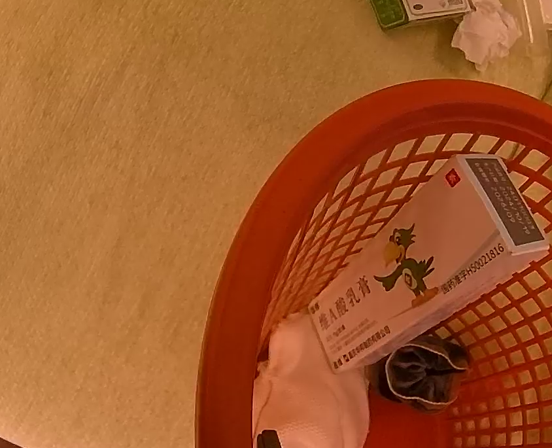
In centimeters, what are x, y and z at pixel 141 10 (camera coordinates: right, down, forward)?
(-7.5, -12.8, 27.6)

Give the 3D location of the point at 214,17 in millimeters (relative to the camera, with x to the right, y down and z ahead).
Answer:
(-35, -127, 293)

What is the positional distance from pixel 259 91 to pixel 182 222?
9.2 centimetres

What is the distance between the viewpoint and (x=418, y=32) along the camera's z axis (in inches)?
13.86

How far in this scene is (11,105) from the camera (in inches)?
9.86

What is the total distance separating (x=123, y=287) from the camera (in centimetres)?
28.3

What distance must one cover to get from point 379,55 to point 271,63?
0.268 ft

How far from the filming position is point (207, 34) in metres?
0.29

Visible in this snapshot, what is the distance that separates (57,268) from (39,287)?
15 millimetres

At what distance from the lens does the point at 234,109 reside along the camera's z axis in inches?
11.88

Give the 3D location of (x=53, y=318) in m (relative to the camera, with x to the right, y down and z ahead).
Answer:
(-0.126, 0.051, 0.267)

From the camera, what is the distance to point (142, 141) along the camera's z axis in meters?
0.28

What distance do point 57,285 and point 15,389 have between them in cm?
6.9

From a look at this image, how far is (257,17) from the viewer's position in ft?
1.00

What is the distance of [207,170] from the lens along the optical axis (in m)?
0.30

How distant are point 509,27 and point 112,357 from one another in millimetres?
366

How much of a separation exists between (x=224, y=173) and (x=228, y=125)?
29 millimetres

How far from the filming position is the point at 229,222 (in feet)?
1.00
